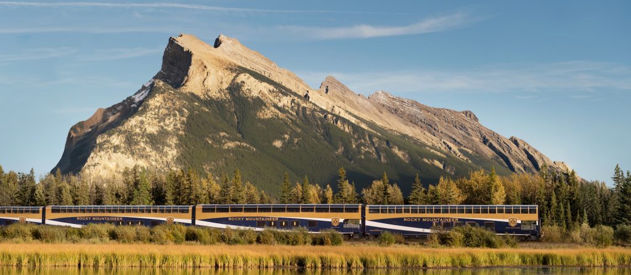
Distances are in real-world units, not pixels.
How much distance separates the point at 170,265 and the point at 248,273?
26.3 feet

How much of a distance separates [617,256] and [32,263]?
5301 centimetres

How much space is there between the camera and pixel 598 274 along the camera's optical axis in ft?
209

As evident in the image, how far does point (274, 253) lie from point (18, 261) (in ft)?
73.3

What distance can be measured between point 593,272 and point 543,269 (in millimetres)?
4490

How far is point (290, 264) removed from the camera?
68.8m

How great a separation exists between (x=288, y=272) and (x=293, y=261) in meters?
5.20

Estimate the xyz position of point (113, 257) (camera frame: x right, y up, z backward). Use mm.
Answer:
(-17542, -10418, -67250)

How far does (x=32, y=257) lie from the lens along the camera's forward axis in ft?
221

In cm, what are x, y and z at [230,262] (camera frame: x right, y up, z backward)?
(-729, -1071, -6606)

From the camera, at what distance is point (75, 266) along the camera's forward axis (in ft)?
218

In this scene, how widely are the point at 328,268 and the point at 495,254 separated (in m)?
16.6

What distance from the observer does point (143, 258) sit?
219 feet

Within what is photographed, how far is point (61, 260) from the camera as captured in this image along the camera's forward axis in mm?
67250

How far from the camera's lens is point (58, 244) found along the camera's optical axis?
75750mm

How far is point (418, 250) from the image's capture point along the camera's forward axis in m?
71.9

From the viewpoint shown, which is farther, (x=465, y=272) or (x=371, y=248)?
(x=371, y=248)

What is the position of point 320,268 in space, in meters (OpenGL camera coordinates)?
(0.45, -11.27, -66.56)

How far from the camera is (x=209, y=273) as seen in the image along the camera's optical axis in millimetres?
61656

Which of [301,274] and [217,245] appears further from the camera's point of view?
[217,245]
